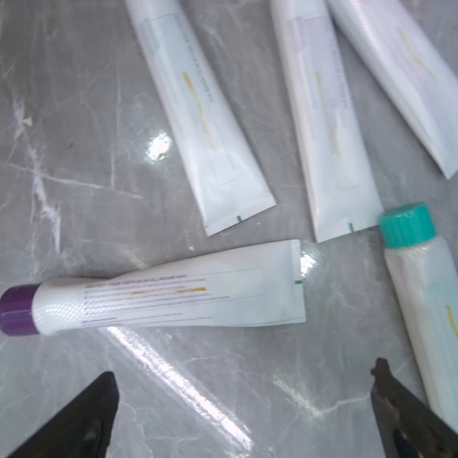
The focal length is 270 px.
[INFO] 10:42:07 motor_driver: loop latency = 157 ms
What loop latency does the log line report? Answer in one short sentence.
The reported loop latency is 157 ms.

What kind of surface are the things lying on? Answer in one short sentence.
They are lying on a shiny grey surface with pale, marble-like streaks.

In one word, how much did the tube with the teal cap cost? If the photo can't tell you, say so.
Unknown

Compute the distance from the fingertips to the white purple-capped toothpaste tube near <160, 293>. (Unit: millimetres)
88 mm

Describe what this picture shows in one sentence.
Several white squeeze tubes, one with a purple cap and one with a teal cap, lie on a grey marbled surface, with dark gripper fingers at the bottom corners.

